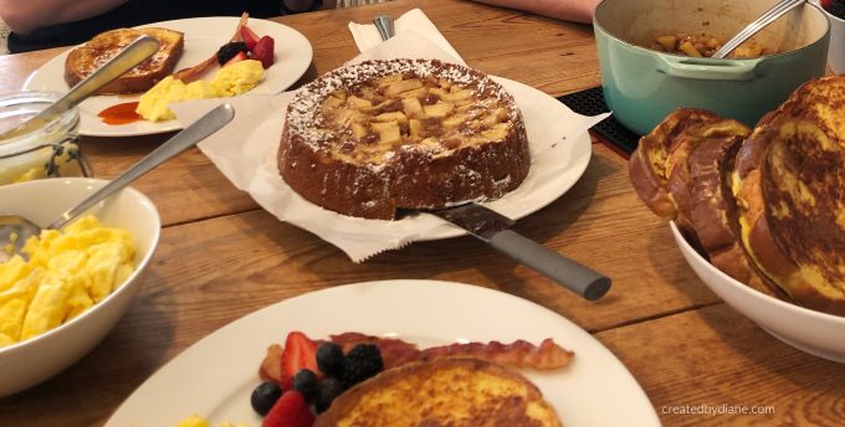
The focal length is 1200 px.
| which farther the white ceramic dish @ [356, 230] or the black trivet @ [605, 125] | the black trivet |
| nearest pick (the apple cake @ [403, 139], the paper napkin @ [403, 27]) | the apple cake |
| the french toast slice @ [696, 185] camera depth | 83.7 centimeters |
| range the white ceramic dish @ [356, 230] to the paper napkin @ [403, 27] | 43.9 centimeters |
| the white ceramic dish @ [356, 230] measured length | 30.1 centimeters |
